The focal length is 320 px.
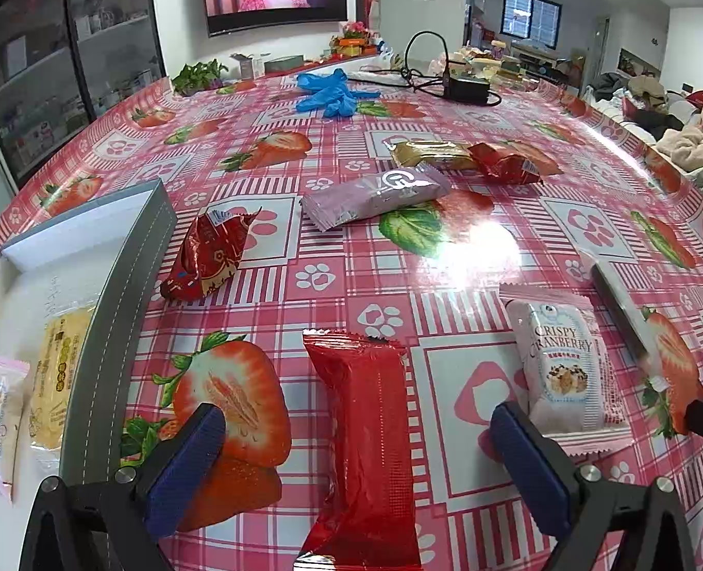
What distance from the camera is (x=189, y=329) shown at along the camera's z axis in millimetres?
135

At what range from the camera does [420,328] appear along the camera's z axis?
0.13 metres

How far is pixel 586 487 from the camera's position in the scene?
4.8 cm

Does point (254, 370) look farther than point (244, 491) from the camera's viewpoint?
Yes

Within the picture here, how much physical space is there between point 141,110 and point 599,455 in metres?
0.67

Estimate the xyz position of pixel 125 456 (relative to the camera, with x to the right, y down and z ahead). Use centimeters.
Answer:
(-9.5, 6.7, 9.1)

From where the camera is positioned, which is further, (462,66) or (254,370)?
(462,66)

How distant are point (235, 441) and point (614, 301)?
19.5 centimetres

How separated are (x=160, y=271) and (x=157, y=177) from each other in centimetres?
15.6

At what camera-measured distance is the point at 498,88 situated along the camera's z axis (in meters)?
0.51

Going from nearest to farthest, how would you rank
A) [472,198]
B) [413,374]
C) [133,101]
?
[413,374] < [472,198] < [133,101]

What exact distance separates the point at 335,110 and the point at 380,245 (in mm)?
233

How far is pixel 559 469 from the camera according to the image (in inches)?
2.28

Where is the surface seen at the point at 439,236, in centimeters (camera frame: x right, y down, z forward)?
(5.0, -2.8, 17.5)

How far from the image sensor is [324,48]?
247.9cm

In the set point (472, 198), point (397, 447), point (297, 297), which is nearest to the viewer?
point (397, 447)

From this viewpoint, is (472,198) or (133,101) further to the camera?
(133,101)

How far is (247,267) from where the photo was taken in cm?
16.2

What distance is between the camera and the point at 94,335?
0.09 m

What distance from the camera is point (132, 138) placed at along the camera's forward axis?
1.174 ft

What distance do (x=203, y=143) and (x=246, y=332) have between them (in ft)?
0.90

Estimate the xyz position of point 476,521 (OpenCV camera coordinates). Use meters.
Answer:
(0.043, 0.079, 0.079)

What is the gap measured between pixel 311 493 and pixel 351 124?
1.065 feet
